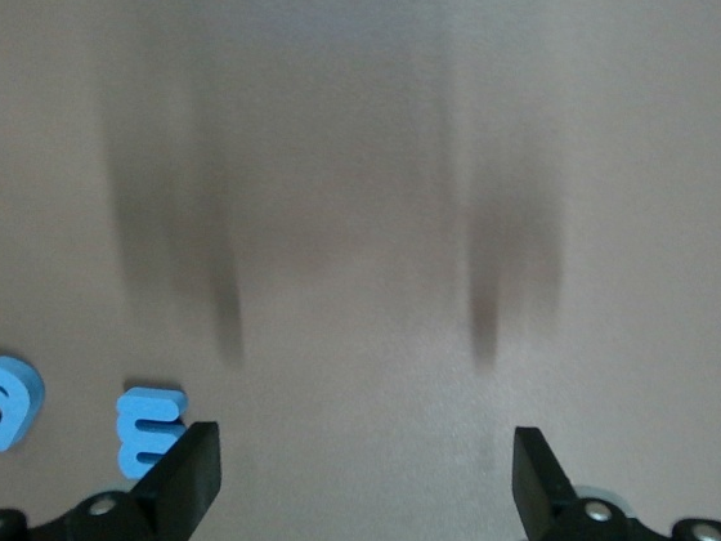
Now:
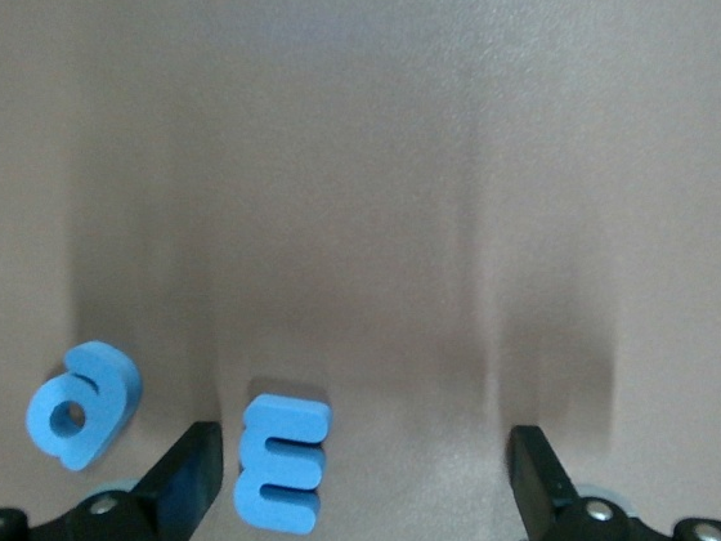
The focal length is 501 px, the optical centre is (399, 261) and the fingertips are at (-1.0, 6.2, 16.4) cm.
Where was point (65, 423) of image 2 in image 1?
out of view
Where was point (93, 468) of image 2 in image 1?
[18, 448]
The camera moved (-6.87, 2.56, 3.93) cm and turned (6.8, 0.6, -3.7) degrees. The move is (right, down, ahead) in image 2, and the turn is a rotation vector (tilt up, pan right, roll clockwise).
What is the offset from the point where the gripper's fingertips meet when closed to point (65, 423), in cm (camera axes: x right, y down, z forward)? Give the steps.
Match in image 1: out of view, so can't triangulate
Depth by eye ≈ 14.5 cm
Right of the camera = (x - centre x) · depth / focal length = (65 - 399) · 14.5 / 501 = -9.7 cm
Down from the camera = (y - centre y) · depth / focal length = (423 - 261) · 14.5 / 501 = 4.7 cm
From the fingertips = (right, down, depth) - fingertips = (-9.7, 4.7, 14.5) - (-1.0, 6.2, 16.4) = (-8.7, -1.5, -1.9) cm
Is that point where the fingertips would close? no
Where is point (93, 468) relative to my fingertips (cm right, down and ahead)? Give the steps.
Match in image 1: (18, 448)
Lens distortion: small
Without the rotation = (18, 448) rotated by (-6.8, -0.6, 3.7) degrees = (-24, 494)
Parallax in x = -24 - 93 = -117 px
Pixels from centre = -24 - 399 = -423 px
Depth = (focal length · move right - pixels from centre · move ahead) / parallax = (501 · (-6.87) - (-423) · 3.93) / (-117) = (-3441.87 - (-1662.39)) / (-117) = -1779.48 / (-117) = 15.2 cm
Right of the camera = (x - centre x) · depth / focal length = (93 - 399) · 15.2 / 501 = -9.3 cm
Down from the camera = (y - centre y) · depth / focal length = (468 - 261) · 15.2 / 501 = 6.3 cm
From the fingertips = (right, down, depth) - fingertips = (-9.3, 6.3, 15.2) - (-1.0, 6.2, 16.4) = (-8.3, 0.1, -1.2) cm
Is that point where the fingertips would close? no
